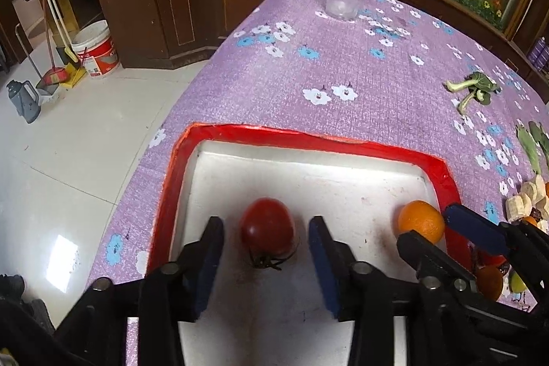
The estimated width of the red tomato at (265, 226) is 2.8 centimetres.
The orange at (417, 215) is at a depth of 13.6 centimetres.
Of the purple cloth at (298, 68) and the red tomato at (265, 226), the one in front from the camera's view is the red tomato.
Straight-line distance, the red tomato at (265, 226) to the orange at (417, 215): 10.5 centimetres.
